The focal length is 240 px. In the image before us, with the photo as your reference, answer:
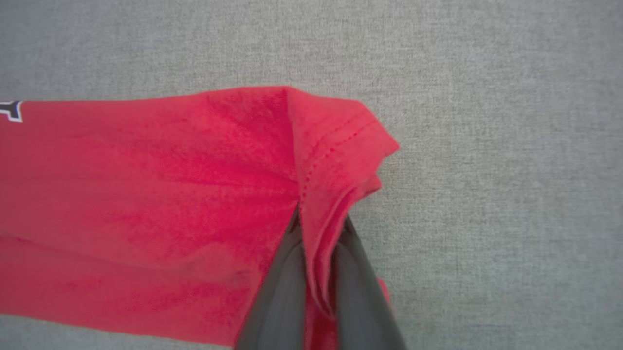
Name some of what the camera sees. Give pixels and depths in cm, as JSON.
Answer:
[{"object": "garment", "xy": [146, 194], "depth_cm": 12.7}]

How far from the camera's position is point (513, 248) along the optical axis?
11.3cm

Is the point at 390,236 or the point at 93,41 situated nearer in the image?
the point at 390,236

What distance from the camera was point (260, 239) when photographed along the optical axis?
0.387 feet

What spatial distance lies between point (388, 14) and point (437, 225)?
0.381 feet

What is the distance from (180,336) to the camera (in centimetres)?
12.8

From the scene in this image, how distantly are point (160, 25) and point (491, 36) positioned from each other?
190 mm

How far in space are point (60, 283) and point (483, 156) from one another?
24.6 cm

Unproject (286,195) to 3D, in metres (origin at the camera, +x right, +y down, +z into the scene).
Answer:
(-0.012, 0.010, 0.118)

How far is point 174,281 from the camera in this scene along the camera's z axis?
126 mm

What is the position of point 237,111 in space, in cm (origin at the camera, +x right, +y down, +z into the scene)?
(-3.7, -3.2, 12.0)

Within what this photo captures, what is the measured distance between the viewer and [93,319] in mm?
132

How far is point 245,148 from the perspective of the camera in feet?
0.390

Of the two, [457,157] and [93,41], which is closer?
[457,157]

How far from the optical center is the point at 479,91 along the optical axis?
0.396 ft

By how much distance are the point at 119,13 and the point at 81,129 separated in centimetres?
7.9

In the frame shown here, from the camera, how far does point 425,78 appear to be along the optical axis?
4.86 inches
